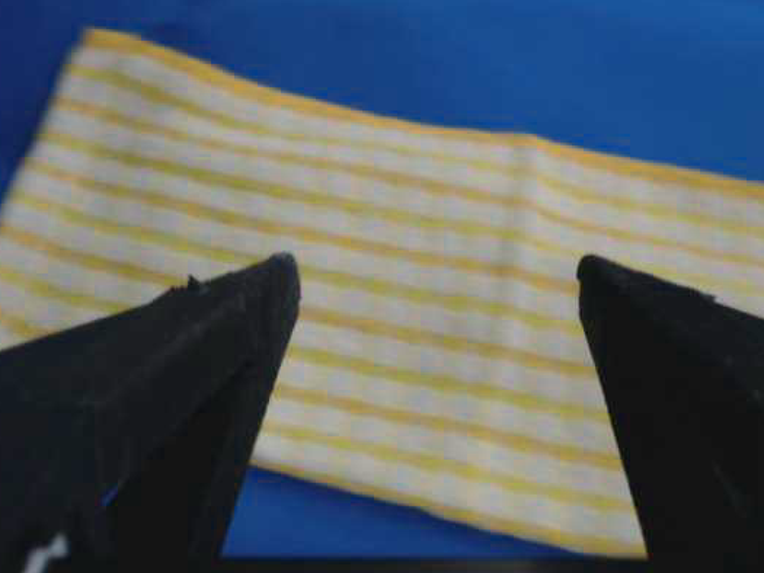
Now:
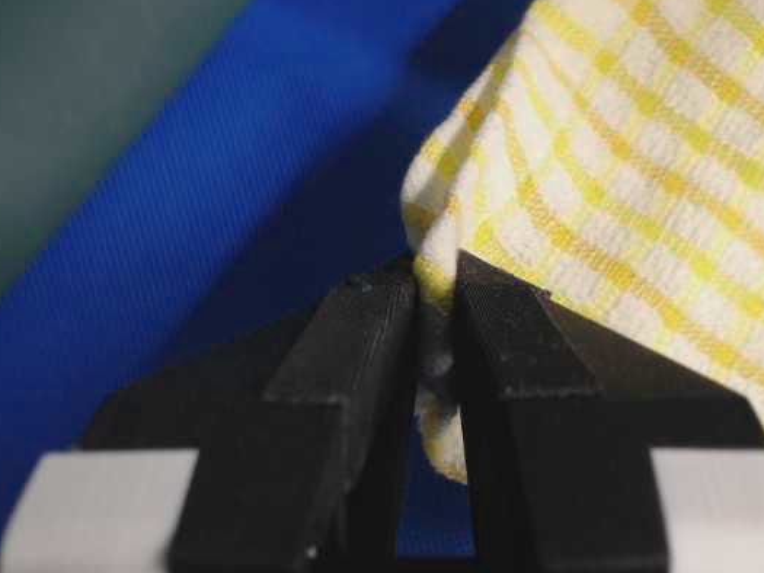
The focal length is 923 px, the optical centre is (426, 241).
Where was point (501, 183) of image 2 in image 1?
out of view
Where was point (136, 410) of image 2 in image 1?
on the gripper
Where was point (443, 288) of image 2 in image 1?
out of view
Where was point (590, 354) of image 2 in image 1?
on the gripper
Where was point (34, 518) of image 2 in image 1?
out of view
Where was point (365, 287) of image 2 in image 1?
on the gripper
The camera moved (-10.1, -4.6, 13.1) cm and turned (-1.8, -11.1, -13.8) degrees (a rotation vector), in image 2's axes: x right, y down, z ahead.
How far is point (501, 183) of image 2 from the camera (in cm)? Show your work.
Match in image 1: out of view, so can't triangulate
Estimated depth ≈ 17.6 cm
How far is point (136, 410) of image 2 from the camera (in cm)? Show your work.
Match in image 1: it moves with the camera, so can't triangulate
Estimated depth ≈ 7.8 cm
